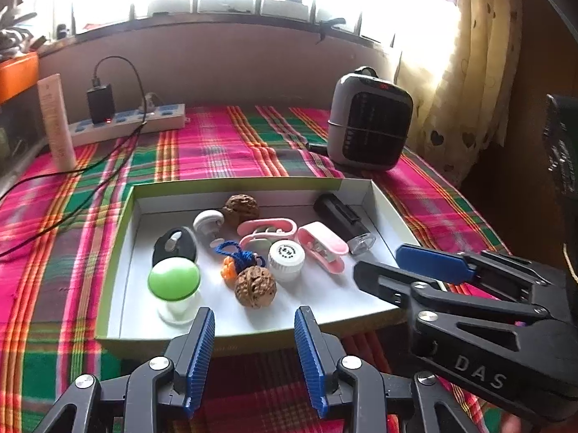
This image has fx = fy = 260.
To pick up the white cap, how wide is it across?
Roughly 2.7 cm

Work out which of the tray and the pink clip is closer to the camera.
The tray

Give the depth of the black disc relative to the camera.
Roughly 18.3 cm

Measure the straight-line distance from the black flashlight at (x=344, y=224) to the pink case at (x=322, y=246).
Roughly 3.9 cm

